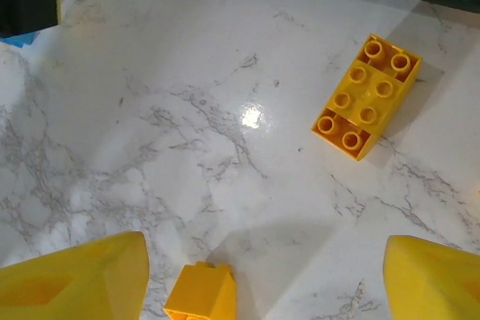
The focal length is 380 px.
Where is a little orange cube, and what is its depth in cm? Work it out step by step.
Position in the image: (201, 300)
Endpoints: (167, 299), (237, 299)
Size in the image = 237 - 167 = 70 px
Real size ~ 4.1 cm
Distance = focal length * real size / size in the image = 380 * 4.1 / 70 = 22.3 cm
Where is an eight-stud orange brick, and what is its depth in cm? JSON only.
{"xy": [366, 96], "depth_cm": 20.6}
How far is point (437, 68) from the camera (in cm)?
21.1
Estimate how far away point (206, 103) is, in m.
0.272
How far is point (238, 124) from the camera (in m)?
0.258
